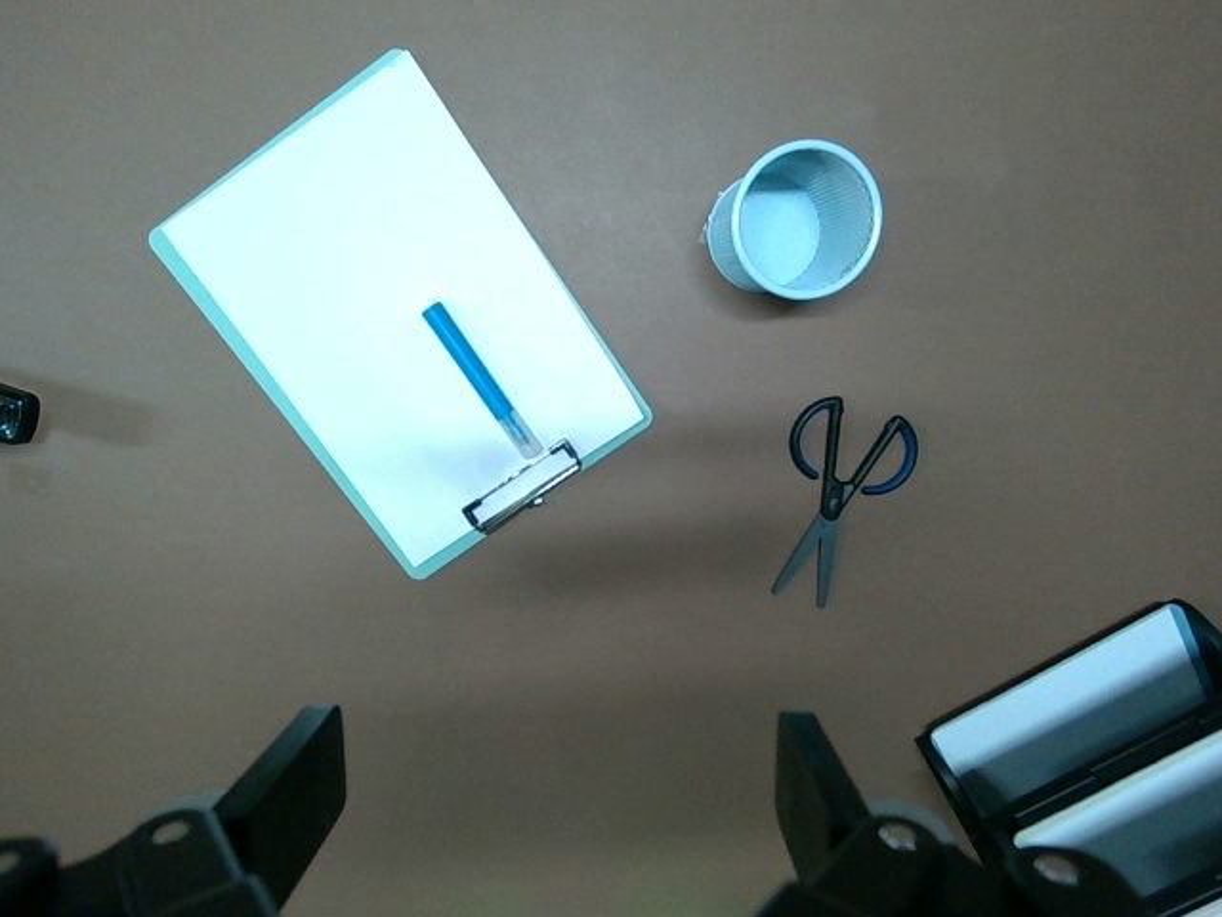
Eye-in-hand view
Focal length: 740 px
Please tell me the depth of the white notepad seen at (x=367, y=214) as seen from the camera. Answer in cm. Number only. 51.2
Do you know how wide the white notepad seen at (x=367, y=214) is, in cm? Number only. 28.2
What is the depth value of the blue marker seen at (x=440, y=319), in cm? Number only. 51.4
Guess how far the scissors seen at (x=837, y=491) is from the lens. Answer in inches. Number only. 22.1
